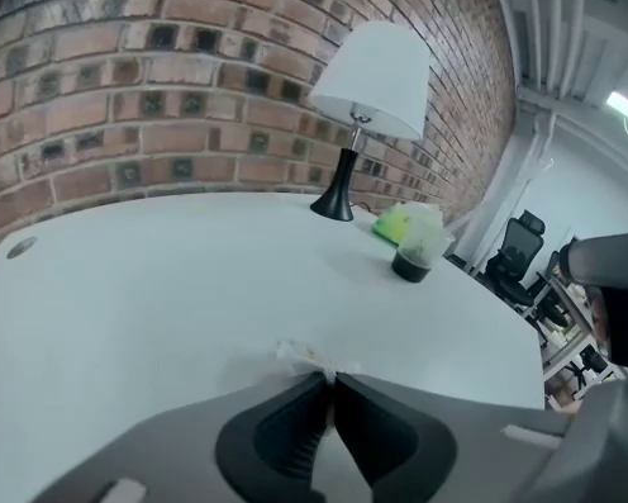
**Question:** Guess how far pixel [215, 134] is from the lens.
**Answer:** 0.327m.

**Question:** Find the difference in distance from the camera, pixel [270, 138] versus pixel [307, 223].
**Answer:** 0.065m.

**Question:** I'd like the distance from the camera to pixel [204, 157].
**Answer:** 0.336m.

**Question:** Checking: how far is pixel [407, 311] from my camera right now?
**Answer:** 0.184m.

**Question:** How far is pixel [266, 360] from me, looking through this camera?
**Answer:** 0.115m.

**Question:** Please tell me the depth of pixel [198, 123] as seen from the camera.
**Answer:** 0.296m.

